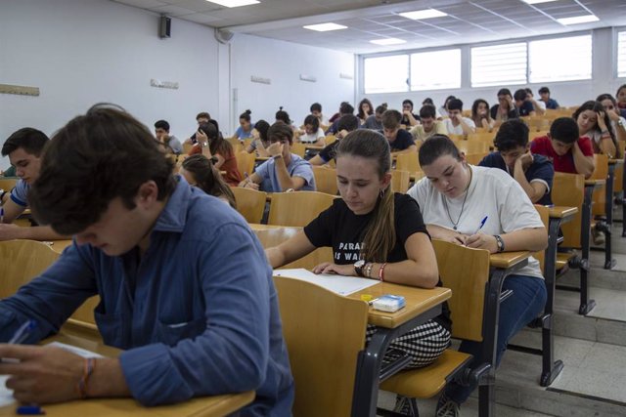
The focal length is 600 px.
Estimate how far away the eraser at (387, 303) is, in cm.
152.4
